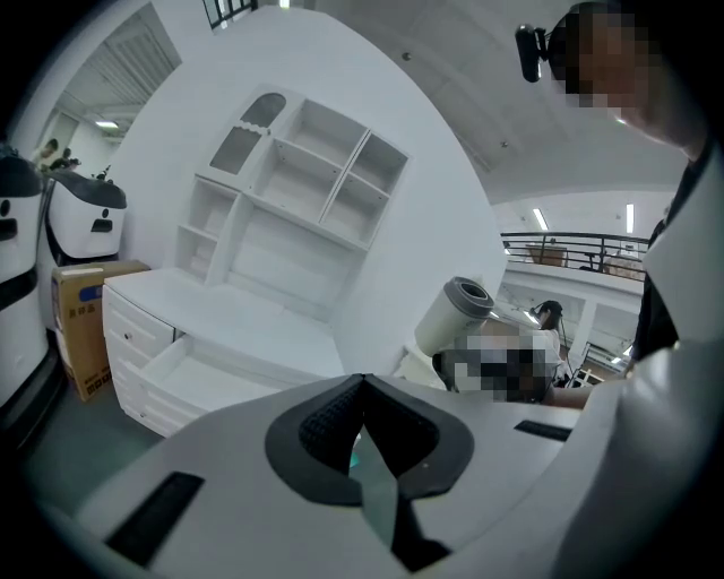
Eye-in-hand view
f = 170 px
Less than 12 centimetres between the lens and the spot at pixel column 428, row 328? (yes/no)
No.

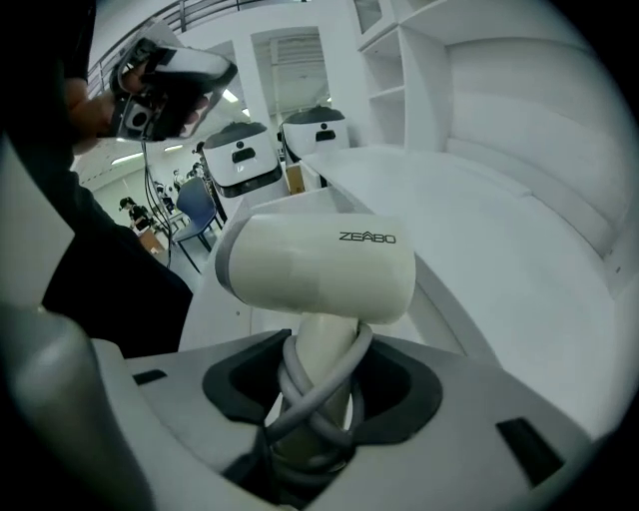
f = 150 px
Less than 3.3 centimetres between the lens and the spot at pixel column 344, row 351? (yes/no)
No.

